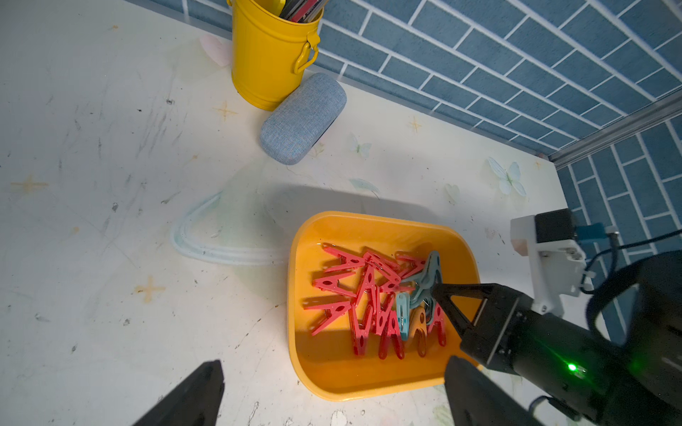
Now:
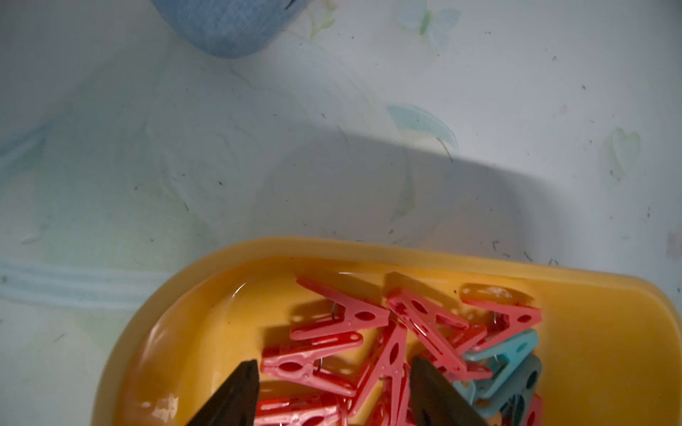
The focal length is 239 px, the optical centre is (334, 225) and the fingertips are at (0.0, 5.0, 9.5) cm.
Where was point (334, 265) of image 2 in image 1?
[340, 240]
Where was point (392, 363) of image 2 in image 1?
[369, 282]
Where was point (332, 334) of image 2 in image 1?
[342, 269]
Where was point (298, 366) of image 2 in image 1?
[330, 283]
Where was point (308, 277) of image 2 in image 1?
[328, 247]
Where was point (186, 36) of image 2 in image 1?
[278, 159]
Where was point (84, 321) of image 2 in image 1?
[235, 270]
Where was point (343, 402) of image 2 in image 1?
[352, 299]
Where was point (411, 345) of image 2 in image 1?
[376, 274]
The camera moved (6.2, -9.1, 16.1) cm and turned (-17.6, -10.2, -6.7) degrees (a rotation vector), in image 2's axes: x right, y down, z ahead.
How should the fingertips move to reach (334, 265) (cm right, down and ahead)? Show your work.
Match in image 1: (340, 240)
Lens distortion: small
Without the rotation = (340, 240) rotated by (17.6, 10.2, 6.7) degrees = (387, 168)
Parallax in y = 168 - 265 = -97 px
Pixels from centre = 168 - 225 = -57 px
Depth = (focal length * move down - pixels from centre * move ahead) / parallax = (239 * (-9.1) - (-57) * 16.1) / (-97) = (-2174.9 - (-917.7)) / (-97) = -1257.2 / (-97) = 13.0 cm
Right of the camera ~ 0.0 cm
Down from the camera ~ 2.0 cm
From the fingertips = (right, down, depth) - fingertips = (0.0, 2.0, 13.0) - (0.0, 5.0, 9.5) = (0.0, -3.0, 3.5) cm
Between the fingers? no
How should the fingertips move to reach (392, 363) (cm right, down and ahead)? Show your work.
Match in image 1: (369, 282)
Lens distortion: small
Without the rotation = (369, 282) rotated by (17.6, 10.2, 6.7) degrees = (410, 215)
Parallax in y = 215 - 363 = -148 px
Pixels from centre = 215 - 225 = -10 px
Depth = (focal length * move down - pixels from centre * move ahead) / parallax = (239 * (-9.1) - (-10) * 16.1) / (-148) = (-2174.9 - (-161)) / (-148) = -2013.9 / (-148) = 13.6 cm
Right of the camera ~ 3.3 cm
Down from the camera ~ 7.3 cm
From the fingertips = (right, down, depth) - fingertips = (3.3, 7.3, 13.6) - (0.0, 5.0, 9.5) = (3.3, 2.3, 4.1) cm
Between the fingers? no
